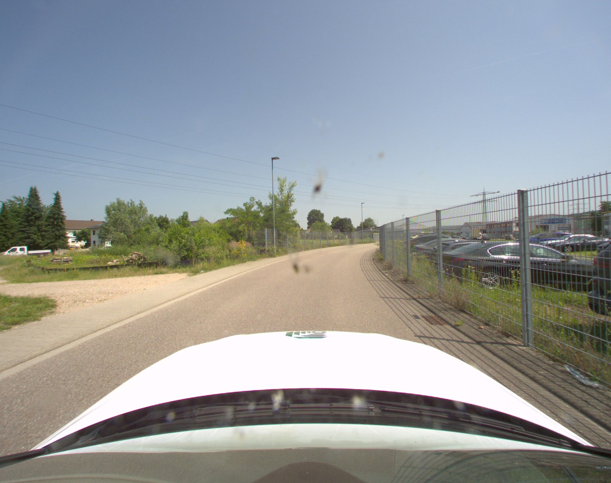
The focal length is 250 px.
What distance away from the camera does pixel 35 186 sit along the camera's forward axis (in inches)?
1896

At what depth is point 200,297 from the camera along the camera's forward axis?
6414 millimetres

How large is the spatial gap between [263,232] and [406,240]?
12749 millimetres

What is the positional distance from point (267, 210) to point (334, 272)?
11.1m

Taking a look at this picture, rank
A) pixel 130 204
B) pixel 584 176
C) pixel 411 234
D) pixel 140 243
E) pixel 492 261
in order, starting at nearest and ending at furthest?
1. pixel 584 176
2. pixel 492 261
3. pixel 411 234
4. pixel 140 243
5. pixel 130 204

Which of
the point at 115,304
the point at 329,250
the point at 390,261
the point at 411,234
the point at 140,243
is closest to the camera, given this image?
the point at 115,304

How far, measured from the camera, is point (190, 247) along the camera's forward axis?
40.4 ft

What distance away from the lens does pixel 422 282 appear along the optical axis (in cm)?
698

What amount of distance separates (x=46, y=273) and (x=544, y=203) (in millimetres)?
19905

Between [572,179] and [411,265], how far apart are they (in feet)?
18.0

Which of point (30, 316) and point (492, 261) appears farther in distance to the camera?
point (30, 316)

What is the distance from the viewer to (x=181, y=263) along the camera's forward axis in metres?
11.9

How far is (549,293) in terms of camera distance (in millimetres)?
6282

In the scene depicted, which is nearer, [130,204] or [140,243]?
[140,243]

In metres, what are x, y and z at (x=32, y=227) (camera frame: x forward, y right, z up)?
(47.44, -52.88, 2.66)

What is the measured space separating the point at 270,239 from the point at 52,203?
192 ft

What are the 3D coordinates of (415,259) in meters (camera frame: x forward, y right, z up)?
(7.78, 3.38, -0.55)

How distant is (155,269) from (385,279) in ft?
32.2

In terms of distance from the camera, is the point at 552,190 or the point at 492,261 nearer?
the point at 552,190

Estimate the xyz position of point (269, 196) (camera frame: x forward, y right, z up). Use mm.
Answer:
(23347, -3438, 4160)

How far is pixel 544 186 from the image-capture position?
3037 millimetres

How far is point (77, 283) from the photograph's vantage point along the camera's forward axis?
9172mm

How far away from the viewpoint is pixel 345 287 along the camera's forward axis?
297 inches
